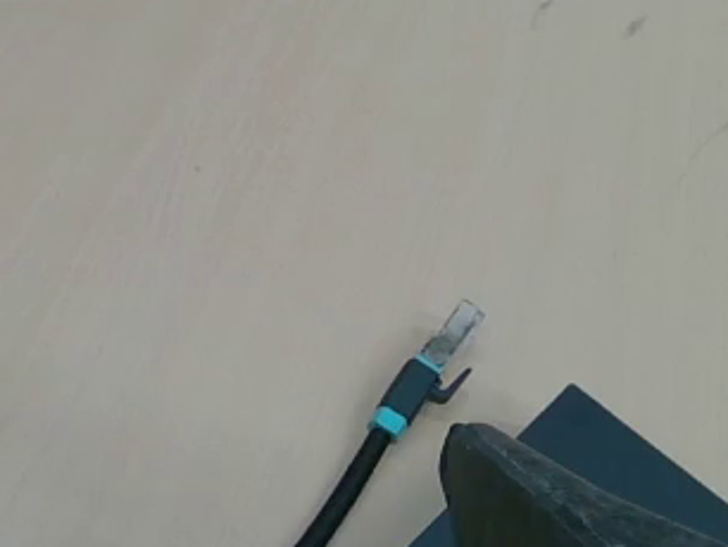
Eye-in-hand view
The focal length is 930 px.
[INFO] nearest to cam (the point at x=531, y=495|the point at x=374, y=395): point at x=531, y=495
[INFO] estimated depth of the point at x=384, y=105 (mm): 321
[INFO] sensor-to-point at x=555, y=122 distance (mm): 325
[INFO] distance camera to the point at x=531, y=243 (mm): 292
[INFO] the point at x=515, y=393 depth (mm): 259
[INFO] estimated 3D distance, the point at x=384, y=105 to the point at x=531, y=243 (mm): 71
